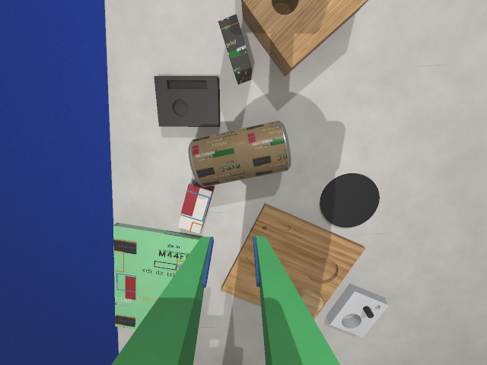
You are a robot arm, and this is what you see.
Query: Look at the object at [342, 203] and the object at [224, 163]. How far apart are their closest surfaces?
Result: ~7.8 cm
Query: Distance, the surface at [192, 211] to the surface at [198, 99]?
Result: ~15.9 cm
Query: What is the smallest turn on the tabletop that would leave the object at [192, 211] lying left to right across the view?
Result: ~72°
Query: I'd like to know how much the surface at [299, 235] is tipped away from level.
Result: ~0°
